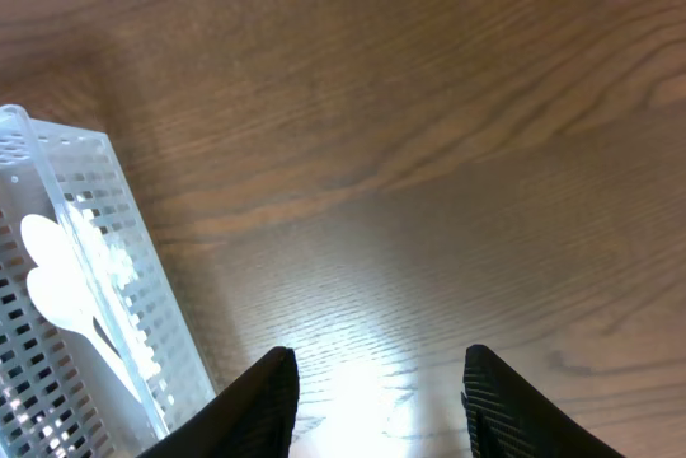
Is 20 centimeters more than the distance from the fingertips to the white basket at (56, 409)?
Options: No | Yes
No
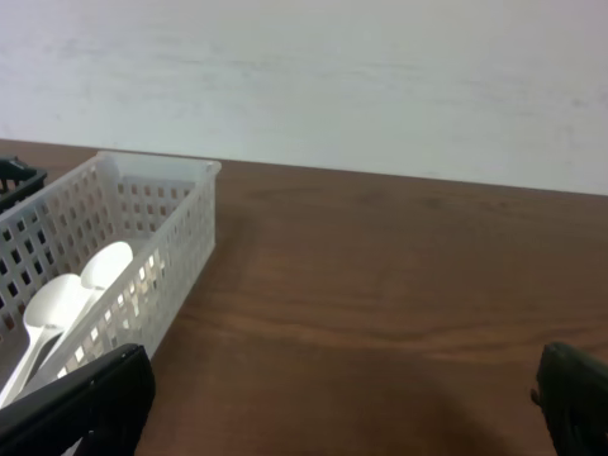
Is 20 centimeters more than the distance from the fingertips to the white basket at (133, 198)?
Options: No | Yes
No
